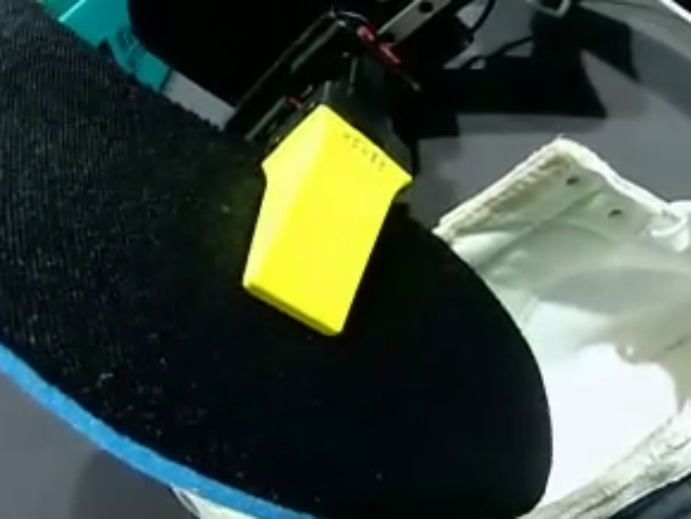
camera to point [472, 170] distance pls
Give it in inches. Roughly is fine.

12

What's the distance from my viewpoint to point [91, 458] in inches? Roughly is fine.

9

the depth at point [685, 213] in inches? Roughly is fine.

5

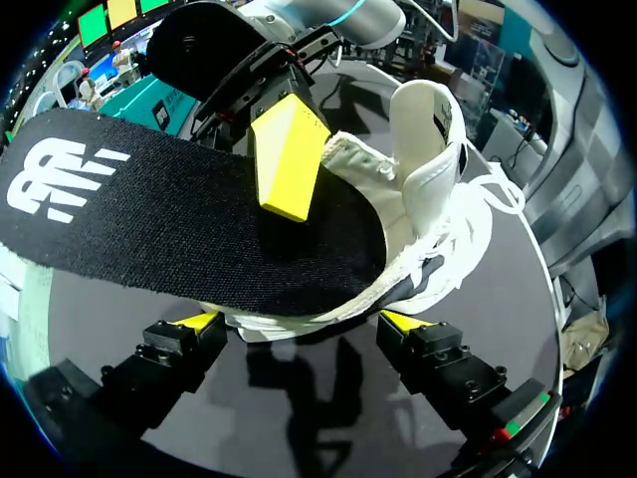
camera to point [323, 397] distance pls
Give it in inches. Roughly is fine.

6

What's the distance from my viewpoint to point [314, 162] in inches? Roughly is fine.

3

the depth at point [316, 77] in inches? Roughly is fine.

19

